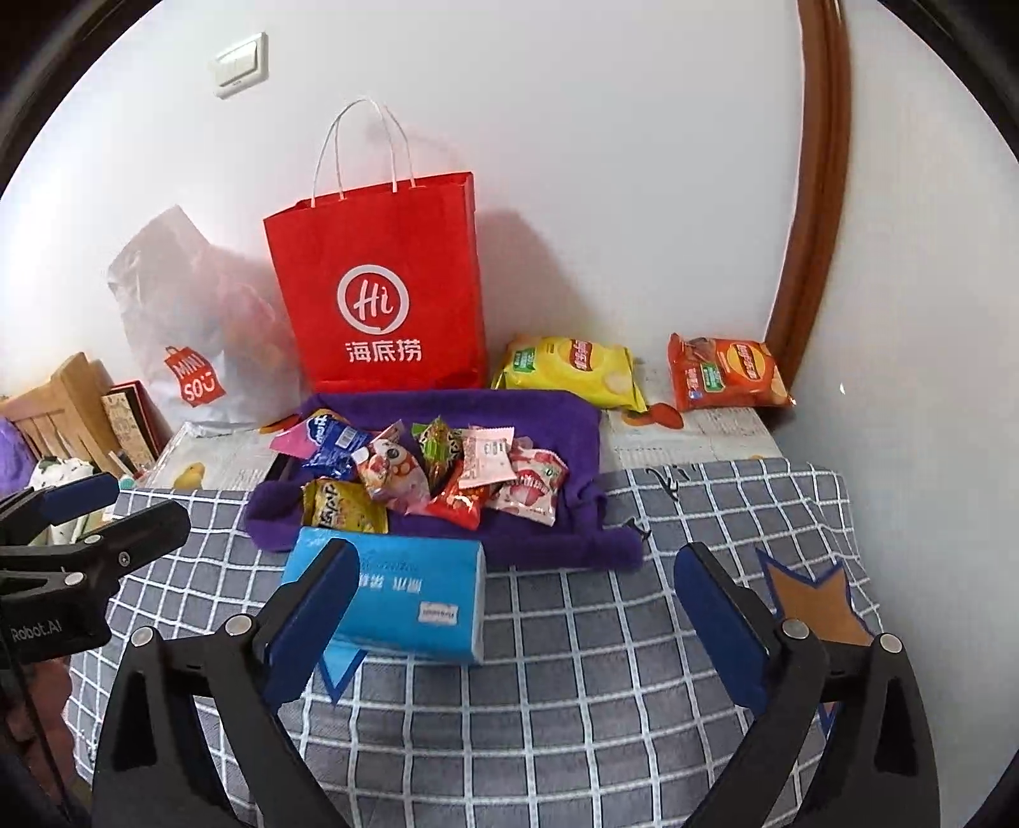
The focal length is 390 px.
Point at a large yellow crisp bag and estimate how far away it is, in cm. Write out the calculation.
Pixel: (596, 372)
Edges: (503, 360), (634, 380)
Span in pixels = sqrt((634 - 503)**2 + (380 - 360)**2) = 133 px
Physical span ~ 16.7 cm
Distance = focal length * physical span / span in pixels = 390 * 16.7 / 133 = 49.0 cm
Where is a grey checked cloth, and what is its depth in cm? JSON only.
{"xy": [596, 714], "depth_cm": 22.9}
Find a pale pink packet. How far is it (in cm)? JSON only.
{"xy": [486, 446], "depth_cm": 37.7}
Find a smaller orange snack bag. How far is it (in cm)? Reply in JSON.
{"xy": [712, 372], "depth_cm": 48.2}
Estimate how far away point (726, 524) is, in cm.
34.8
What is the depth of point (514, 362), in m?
0.478
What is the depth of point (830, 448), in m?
0.445
